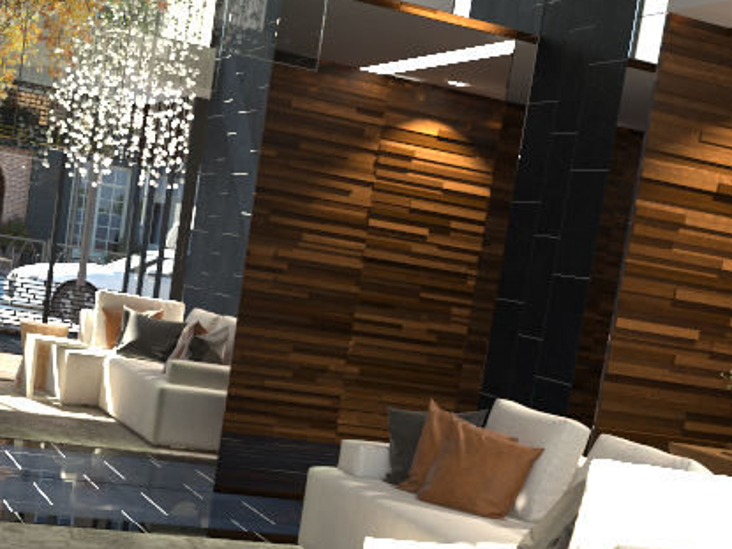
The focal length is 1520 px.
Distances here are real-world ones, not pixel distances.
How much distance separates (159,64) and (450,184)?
418 centimetres

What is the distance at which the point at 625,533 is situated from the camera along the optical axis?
443cm

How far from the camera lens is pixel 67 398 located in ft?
26.6

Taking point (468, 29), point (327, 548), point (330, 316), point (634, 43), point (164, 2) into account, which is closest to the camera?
point (327, 548)

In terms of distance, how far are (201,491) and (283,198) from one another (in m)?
3.61

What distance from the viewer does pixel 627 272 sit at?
768cm

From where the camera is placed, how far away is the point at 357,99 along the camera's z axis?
38.4ft

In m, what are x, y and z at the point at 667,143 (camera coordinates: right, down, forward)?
(1.50, -0.63, 7.70)

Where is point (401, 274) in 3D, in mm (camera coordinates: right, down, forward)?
(277, 16, 11895)

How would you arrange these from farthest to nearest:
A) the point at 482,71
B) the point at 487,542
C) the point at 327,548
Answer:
the point at 482,71 → the point at 327,548 → the point at 487,542

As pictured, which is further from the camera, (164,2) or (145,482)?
(145,482)

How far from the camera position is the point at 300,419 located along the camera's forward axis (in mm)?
11663

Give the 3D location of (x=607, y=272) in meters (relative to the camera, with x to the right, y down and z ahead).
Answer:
(1.23, 0.00, 7.80)

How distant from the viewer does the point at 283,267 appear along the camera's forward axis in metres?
11.5

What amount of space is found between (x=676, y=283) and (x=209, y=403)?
2.60 metres

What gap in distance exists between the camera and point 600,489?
463cm

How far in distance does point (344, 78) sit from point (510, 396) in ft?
12.6

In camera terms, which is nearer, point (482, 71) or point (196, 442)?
point (196, 442)

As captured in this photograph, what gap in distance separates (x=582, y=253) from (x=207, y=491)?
2427mm

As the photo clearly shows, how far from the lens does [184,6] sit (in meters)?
7.29

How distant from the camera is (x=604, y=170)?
26.3 ft

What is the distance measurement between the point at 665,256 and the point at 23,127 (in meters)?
3.16

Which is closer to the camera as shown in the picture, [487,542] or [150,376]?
[487,542]
